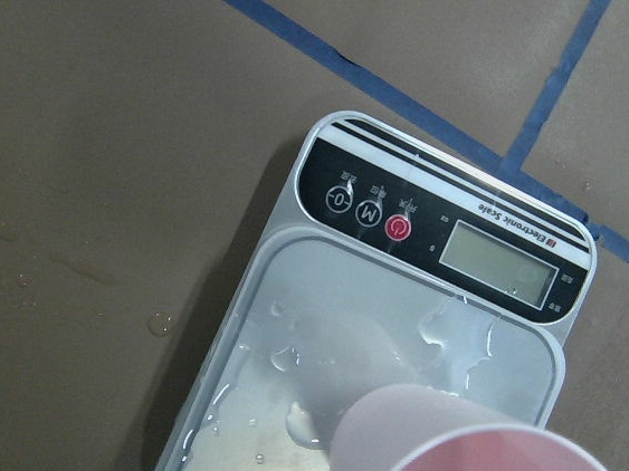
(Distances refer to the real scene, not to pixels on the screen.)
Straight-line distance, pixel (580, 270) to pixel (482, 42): 11.8 cm.
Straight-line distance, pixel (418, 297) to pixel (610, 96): 15.1 cm.
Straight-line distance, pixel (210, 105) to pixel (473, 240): 13.4 cm.
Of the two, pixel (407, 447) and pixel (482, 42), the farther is pixel (482, 42).
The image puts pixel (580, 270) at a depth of 24.2 cm.
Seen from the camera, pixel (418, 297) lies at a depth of 21.7 cm.
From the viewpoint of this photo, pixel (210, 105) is 23.7 cm away.
